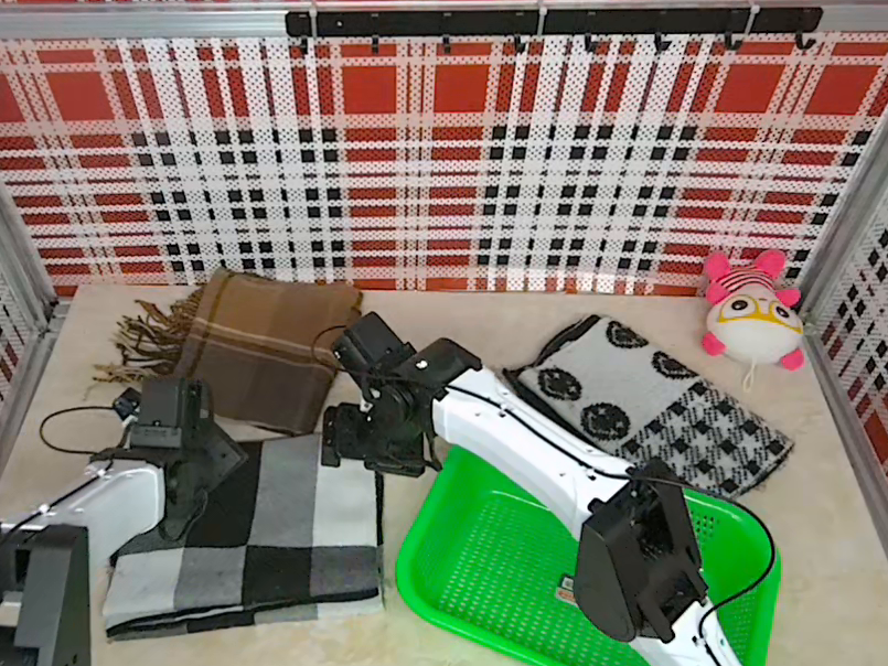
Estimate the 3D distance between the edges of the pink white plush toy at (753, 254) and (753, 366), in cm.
19.4
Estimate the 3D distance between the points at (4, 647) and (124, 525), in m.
0.153
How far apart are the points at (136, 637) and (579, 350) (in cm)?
67.5
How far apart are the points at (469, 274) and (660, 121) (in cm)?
36.0
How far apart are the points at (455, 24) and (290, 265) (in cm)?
47.7
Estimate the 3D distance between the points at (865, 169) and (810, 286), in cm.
20.4
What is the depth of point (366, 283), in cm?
127.7
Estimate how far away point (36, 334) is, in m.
1.261
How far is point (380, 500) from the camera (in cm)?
100.7
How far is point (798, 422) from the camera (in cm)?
109.2
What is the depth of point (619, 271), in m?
1.264
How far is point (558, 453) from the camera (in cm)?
65.8
